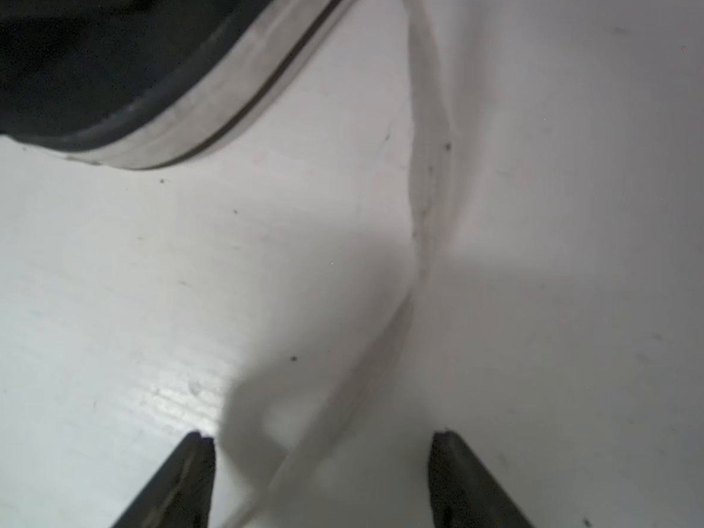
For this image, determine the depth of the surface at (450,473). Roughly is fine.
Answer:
about 3 in
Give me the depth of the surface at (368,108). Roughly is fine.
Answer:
about 4 in
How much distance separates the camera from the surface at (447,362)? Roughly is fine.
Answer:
about 4 in
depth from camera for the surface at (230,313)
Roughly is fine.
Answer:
about 4 in
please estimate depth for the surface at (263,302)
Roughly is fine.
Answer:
about 4 in
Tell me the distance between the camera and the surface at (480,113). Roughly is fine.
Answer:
about 4 in
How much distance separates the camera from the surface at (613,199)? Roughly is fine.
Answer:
about 4 in
